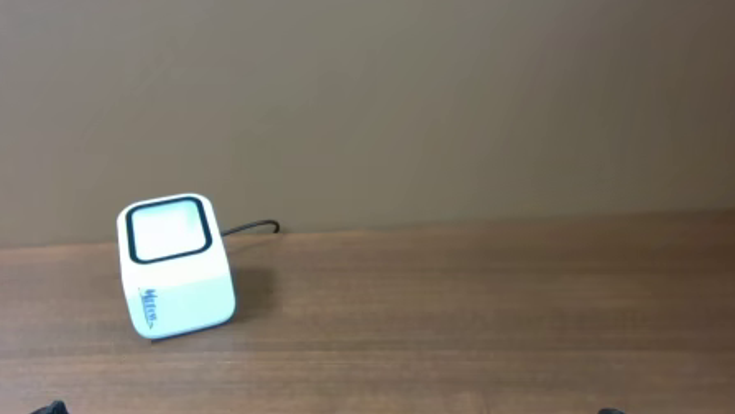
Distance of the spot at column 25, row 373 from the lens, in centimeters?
Close to 40.6 centimeters.

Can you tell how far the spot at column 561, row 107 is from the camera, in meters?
0.570 meters, roughly.

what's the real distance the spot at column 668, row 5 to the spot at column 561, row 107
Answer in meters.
About 0.127 meters apart.

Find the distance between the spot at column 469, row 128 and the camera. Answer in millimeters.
The depth is 581 millimeters.

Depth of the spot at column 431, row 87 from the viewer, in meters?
It's about 0.564 meters away.

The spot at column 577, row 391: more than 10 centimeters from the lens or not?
Yes.

